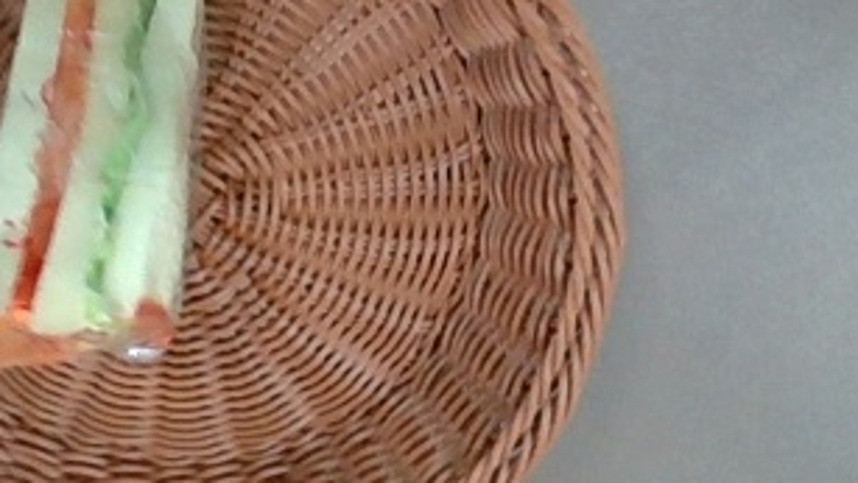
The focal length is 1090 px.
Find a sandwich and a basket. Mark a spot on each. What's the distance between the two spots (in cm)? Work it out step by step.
Sandwich: at (88, 127), depth: about 29.3 cm
Basket: at (459, 378), depth: about 37.1 cm
Offset in the image plane: about 14.1 cm
Depth offset = 37.1 - 29.3 = 7.8 cm
Straight-line distance = sqrt(offset in the image plane^2 + depth offset^2) = sqrt(14.1^2 + 7.8^2) = 16.1 cm
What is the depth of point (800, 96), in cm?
36.3
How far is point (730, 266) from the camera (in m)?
0.38
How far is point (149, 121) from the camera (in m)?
0.30
